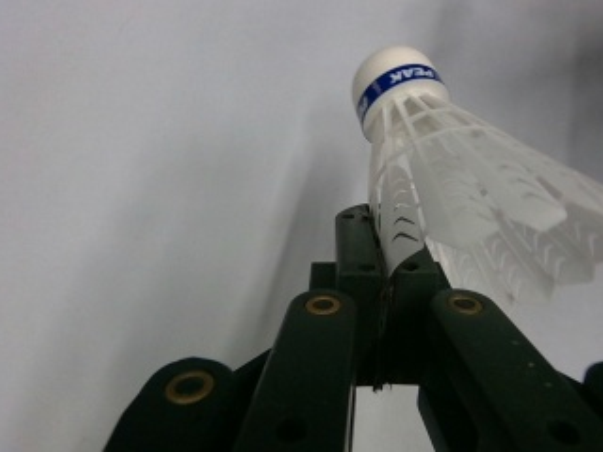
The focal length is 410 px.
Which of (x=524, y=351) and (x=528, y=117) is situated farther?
(x=528, y=117)

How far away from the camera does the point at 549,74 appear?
0.20 metres

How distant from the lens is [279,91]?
0.20 metres

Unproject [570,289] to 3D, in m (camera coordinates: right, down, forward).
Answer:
(0.110, 0.026, 0.159)

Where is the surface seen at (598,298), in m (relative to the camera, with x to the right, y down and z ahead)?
(0.121, 0.030, 0.157)

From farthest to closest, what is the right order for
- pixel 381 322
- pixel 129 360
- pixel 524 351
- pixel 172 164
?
pixel 172 164 > pixel 129 360 > pixel 381 322 > pixel 524 351

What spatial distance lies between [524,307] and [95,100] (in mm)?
209

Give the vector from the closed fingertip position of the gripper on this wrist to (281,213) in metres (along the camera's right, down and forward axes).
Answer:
(-0.026, -0.013, 0.061)

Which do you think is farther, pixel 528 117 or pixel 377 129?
pixel 528 117

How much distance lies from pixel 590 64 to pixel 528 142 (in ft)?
0.20

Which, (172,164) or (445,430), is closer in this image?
(445,430)

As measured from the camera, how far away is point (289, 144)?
185mm

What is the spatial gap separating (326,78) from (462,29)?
0.08m

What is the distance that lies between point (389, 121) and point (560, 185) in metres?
0.04

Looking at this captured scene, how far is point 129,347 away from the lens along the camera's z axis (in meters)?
0.16

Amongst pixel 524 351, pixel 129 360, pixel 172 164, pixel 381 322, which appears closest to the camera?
pixel 524 351

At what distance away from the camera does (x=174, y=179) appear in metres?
0.18

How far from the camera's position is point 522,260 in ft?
0.29

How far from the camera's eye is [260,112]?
0.627 ft

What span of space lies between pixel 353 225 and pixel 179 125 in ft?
0.40

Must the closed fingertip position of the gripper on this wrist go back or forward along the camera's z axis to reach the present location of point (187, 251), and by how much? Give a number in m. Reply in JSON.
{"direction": "forward", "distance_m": 0.056}

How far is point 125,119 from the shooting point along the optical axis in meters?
0.19

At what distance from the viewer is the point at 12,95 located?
19.8 centimetres

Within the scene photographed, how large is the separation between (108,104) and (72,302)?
0.09 meters

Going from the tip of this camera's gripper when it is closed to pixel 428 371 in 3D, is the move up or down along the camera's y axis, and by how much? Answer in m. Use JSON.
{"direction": "down", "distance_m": 0.021}

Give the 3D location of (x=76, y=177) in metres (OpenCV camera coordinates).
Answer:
(-0.096, -0.021, 0.182)

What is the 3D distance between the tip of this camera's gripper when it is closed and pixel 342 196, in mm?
66
